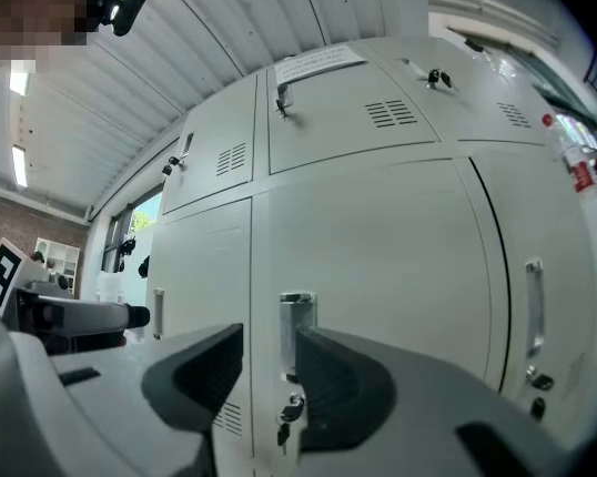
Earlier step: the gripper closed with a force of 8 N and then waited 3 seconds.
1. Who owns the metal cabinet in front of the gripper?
The photo can't tell me that.
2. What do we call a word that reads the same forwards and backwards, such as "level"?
A word like that is called a palindrome.
3. Looking at this photo, what's the depth of the handle located at (290,323), in inches?
7.2 in
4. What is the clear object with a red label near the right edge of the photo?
It looks like a plastic drink bottle.
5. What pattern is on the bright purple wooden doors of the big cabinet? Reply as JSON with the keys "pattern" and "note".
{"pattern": null, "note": "The cabinet doors are plain and off-white, not bright purple wood."}
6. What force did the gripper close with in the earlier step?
It closed with a force of 8 N.
